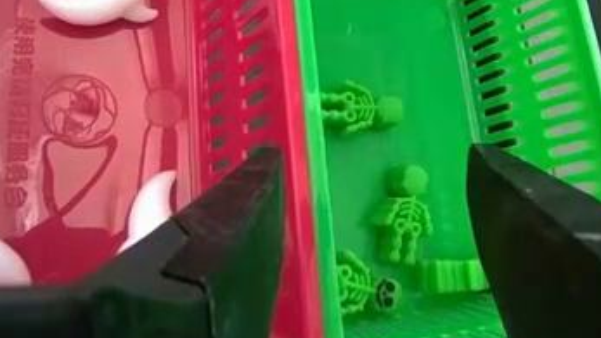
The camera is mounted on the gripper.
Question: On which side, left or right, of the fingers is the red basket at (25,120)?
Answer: left

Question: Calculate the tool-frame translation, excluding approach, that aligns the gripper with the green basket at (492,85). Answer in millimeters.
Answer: 60 mm right, 22 mm down

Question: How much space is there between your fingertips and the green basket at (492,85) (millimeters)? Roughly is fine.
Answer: 130 mm

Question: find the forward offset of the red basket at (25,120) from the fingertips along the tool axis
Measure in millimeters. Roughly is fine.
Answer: 53 mm

